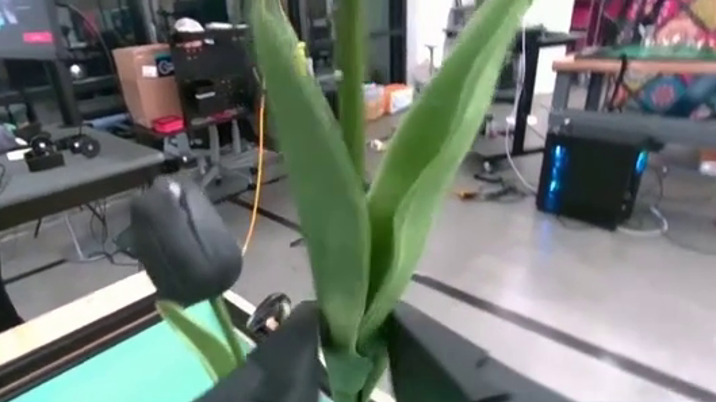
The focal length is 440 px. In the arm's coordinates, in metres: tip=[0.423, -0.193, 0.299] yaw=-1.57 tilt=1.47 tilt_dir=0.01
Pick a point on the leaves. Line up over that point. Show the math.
Leaves: at (344, 344)
Spot straight below the gripper: (362, 318)
Gap right in the image ≈ -0.005 m
Gap up in the image ≈ -0.009 m
Image right, in the arm's axes = (cos(yaw), sin(yaw)) = (cos(-1.57), sin(-1.57)) = (0.001, -1.000)
Image up, in the arm's axes = (-sin(yaw), cos(yaw)) = (1.000, 0.001)
Move = gap right * image right + gap up * image up = -0.005 * (0.001, -1.000) + (-0.009) * (1.000, 0.001) = (-0.009, 0.005) m
New position = tip + move = (0.423, -0.193) + (-0.009, 0.005) = (0.414, -0.188) m
Distance to move = sqrt((-0.009)^2 + 0.005^2) = 0.010 m
Lined up already (within 0.02 m)? 0.010 < 0.02, so yes
